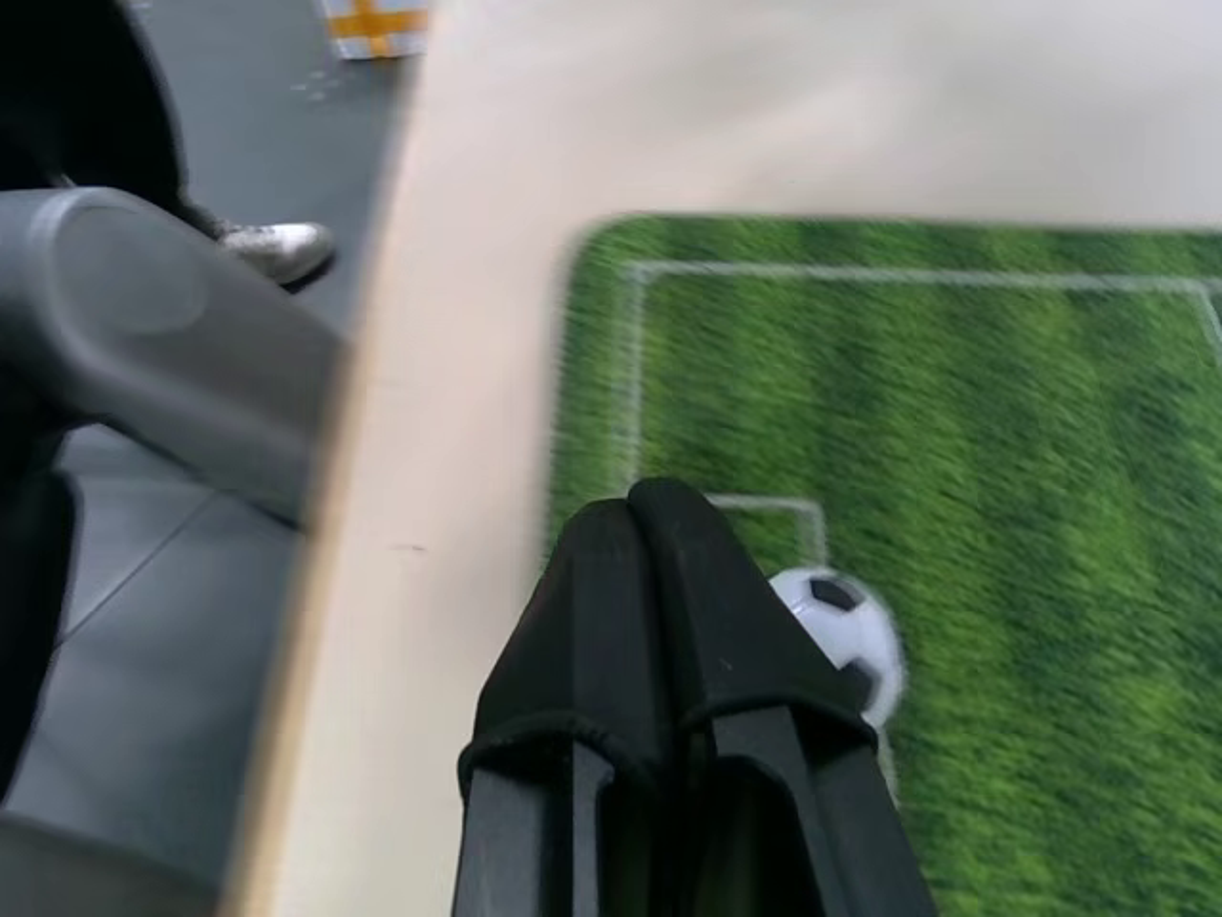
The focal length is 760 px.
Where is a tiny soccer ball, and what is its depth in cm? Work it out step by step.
Position in the image: (841, 639)
Opposite edges: (809, 567), (901, 699)
Span in pixels = sqrt((901 - 809)**2 + (699 - 567)**2) = 161 px
Physical span ~ 2.0 cm
Depth = focal length * physical span / span in pixels = 760 * 2.0 / 161 = 9.4 cm
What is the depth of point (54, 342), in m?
0.29
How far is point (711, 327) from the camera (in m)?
0.14
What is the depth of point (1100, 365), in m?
0.14
